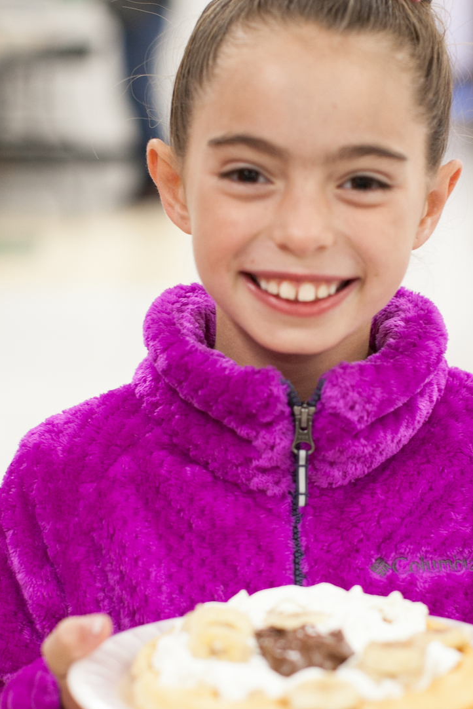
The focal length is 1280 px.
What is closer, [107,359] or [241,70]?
[241,70]

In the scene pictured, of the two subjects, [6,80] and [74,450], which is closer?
[74,450]

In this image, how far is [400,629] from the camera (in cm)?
77

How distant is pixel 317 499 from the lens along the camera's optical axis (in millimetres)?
931

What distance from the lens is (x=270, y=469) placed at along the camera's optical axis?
925 mm

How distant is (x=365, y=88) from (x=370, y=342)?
25 cm

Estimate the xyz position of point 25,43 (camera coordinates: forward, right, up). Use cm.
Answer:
(741, -121, 178)

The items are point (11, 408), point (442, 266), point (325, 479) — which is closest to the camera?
point (325, 479)

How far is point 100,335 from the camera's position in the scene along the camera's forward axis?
4926 millimetres

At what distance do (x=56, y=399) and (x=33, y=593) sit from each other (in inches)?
127

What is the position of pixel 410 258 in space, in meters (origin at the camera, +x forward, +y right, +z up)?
(1.05, 0.14, 0.08)

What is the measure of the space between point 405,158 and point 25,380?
141 inches

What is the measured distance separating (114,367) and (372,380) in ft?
11.8

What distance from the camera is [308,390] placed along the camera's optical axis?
1008mm

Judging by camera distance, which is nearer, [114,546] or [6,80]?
[114,546]

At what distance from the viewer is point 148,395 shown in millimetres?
978

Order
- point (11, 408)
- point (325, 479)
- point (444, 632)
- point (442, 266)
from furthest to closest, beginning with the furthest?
point (442, 266)
point (11, 408)
point (325, 479)
point (444, 632)

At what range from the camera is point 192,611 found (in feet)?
2.63

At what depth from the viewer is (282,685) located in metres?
0.72

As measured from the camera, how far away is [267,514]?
93cm

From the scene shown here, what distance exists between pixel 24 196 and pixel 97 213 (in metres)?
0.82

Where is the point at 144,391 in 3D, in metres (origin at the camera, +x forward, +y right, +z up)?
(0.98, -0.07, -0.03)

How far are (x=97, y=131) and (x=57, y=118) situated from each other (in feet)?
1.02
